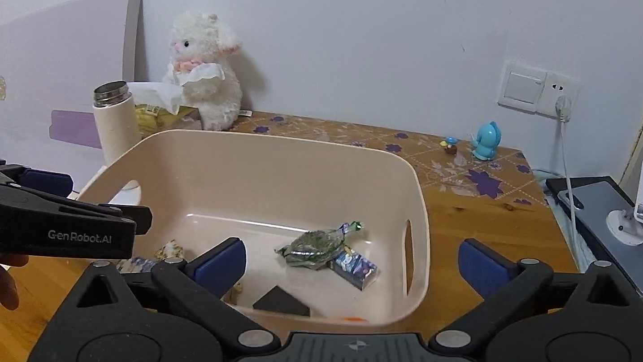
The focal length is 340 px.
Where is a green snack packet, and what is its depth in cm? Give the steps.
Location: (314, 246)
Edges: (288, 264), (360, 222)
Size in the image = √((360 − 288)² + (264 − 222)²) = 83 px
True size ≈ 9.0 cm
Depth = focal length × true size ÷ size in the image = 340 × 9.0 ÷ 83 = 36.9 cm
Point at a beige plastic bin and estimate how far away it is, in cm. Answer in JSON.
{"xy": [210, 188], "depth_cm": 37.8}
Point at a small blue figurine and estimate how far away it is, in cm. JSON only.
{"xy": [487, 139], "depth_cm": 57.6}
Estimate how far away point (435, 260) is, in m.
0.377
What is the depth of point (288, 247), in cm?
34.6
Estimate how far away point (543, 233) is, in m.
0.429
